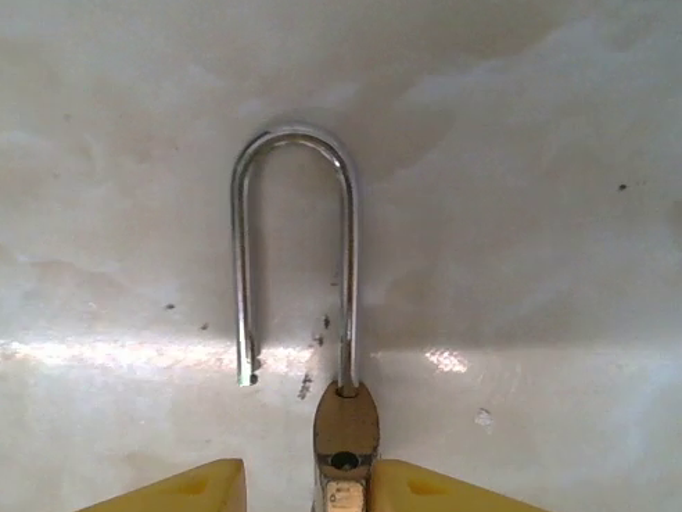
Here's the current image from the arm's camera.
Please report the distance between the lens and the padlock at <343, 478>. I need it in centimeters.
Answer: 9.4
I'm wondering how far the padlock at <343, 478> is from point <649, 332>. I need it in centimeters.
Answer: 6.9
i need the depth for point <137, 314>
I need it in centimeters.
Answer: 11.0
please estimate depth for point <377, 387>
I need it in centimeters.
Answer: 11.7
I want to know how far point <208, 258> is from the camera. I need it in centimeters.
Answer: 10.7
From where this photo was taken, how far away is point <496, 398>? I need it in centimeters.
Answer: 11.8
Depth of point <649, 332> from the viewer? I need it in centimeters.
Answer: 11.3
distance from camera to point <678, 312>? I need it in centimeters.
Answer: 11.2
